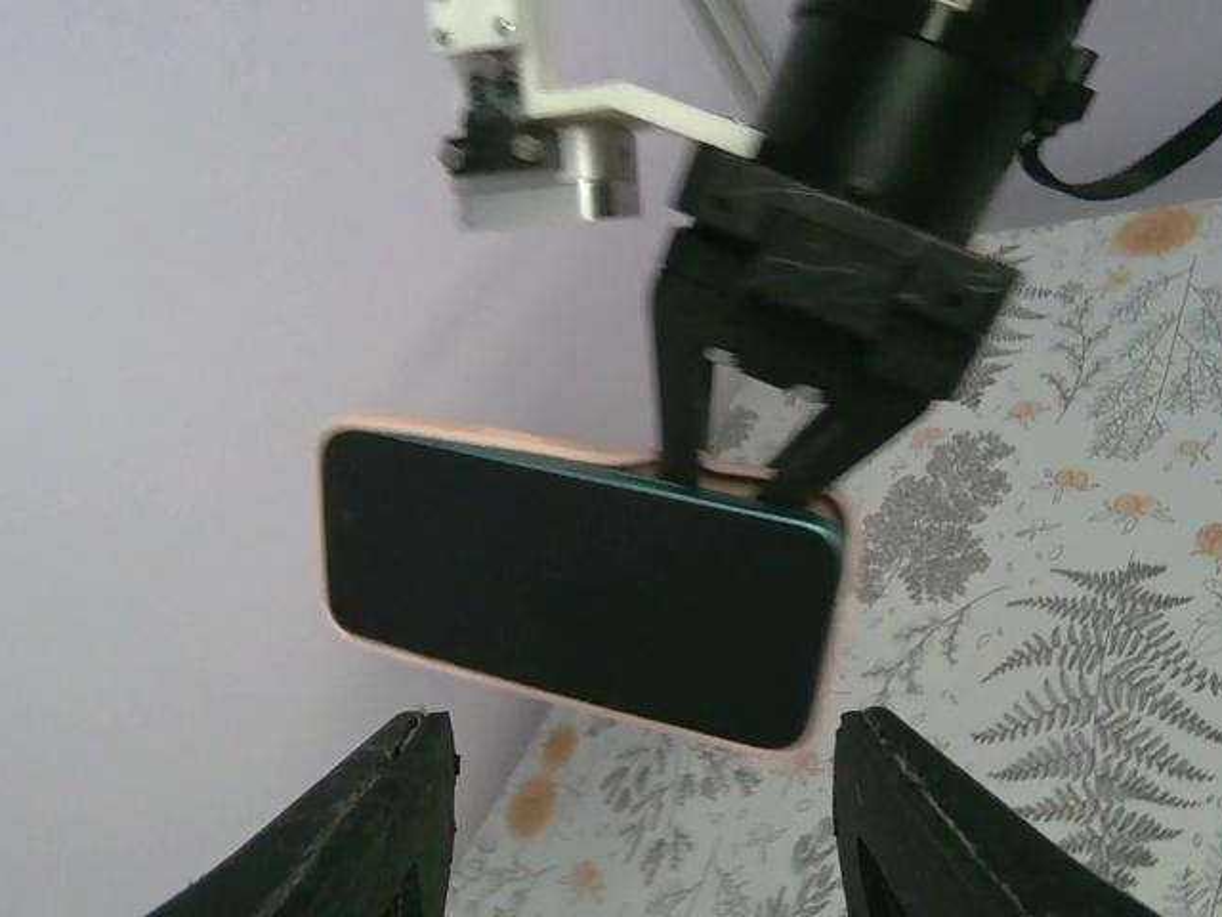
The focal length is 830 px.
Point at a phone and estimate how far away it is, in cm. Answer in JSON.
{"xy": [602, 587], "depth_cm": 21.8}
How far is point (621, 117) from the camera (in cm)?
18.5
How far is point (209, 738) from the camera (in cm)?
41.8
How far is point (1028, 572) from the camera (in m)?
0.42
